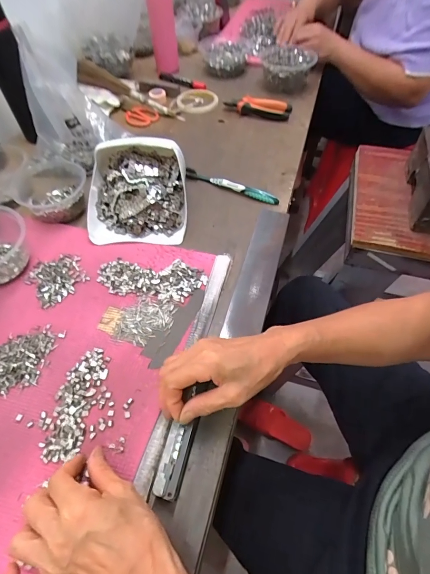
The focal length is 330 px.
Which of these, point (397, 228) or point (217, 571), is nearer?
point (397, 228)

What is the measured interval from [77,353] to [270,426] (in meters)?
0.759

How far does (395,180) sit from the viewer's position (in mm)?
650

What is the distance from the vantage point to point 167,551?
0.815 feet

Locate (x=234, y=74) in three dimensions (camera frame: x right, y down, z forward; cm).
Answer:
(5.4, -57.6, 88.3)

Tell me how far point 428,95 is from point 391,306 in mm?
835

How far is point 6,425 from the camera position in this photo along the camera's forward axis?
0.347 metres

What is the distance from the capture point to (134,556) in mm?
240

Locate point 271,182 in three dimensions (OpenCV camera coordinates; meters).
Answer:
(0.104, -0.190, 0.592)

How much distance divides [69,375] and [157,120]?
1.953 ft

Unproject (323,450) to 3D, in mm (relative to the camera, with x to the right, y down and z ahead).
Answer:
(321, 482, 962)

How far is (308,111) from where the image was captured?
2.486 ft

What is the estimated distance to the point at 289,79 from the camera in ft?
2.623

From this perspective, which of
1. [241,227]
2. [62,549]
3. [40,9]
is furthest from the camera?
[40,9]

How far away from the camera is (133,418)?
13.77 inches

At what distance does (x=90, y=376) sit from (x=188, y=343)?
0.118 m

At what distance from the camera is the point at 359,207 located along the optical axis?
0.601 metres

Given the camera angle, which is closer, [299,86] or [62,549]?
[62,549]

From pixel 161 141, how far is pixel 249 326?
329 millimetres

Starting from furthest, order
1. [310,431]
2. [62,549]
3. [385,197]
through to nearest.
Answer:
[310,431] > [385,197] > [62,549]

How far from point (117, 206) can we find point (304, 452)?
858 mm

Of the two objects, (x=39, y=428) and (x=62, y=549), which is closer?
(x=62, y=549)

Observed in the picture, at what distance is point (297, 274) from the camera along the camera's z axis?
1.103 meters
